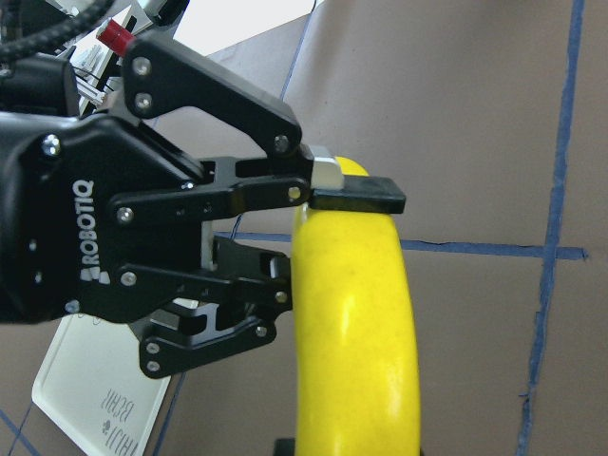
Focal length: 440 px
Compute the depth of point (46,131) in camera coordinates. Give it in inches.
5.8 in
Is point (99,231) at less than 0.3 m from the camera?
Yep
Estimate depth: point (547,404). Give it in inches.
12.0 in
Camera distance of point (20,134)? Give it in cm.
14.4 cm
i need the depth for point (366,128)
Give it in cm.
53.1 cm
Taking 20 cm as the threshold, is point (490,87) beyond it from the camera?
Yep
